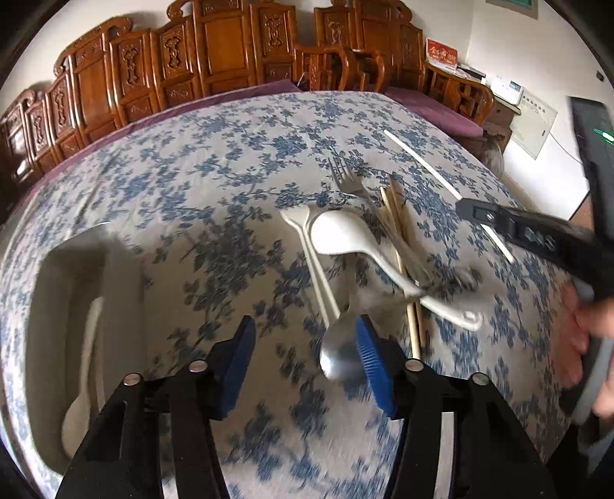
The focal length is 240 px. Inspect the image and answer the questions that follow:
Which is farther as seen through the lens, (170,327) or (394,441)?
(170,327)

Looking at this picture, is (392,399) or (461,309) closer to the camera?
(392,399)

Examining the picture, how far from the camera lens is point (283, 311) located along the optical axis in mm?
170

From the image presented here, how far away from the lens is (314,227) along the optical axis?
0.645 feet

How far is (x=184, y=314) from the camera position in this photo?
0.541ft

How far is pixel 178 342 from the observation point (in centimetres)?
15.2

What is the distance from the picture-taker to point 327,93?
0.483 metres

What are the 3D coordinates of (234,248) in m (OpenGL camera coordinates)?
(-0.064, 0.012, -0.202)

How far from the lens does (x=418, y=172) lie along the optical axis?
0.283 metres

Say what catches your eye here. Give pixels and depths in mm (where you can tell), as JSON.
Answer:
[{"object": "steel spoon", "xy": [338, 357], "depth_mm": 144}, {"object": "steel fork", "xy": [345, 180], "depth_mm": 261}, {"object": "white tray", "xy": [57, 276]}, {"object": "white ladle", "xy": [345, 238], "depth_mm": 185}, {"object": "white spoon", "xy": [82, 384]}]

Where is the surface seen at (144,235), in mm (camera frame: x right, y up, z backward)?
(-174, 27, -209)

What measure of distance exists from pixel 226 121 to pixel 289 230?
0.314 meters

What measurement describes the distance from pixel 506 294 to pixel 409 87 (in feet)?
4.775

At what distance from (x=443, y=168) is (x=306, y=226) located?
0.851 ft

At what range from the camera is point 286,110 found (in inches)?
15.63

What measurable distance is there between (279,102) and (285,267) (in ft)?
1.397

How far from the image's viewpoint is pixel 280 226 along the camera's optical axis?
21.8 cm

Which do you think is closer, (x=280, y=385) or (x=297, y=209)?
(x=280, y=385)
